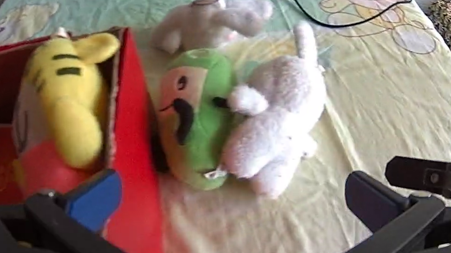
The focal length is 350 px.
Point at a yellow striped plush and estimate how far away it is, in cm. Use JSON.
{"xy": [68, 96], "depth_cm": 19.3}
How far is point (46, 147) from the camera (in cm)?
19.4
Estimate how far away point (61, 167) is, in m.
0.187
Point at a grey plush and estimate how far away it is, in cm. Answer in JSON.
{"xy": [212, 22], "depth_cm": 36.9}
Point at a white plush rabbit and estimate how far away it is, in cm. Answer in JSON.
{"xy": [281, 119], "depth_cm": 28.0}
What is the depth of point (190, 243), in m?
0.270
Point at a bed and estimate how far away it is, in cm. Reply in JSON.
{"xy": [388, 105], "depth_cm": 35.8}
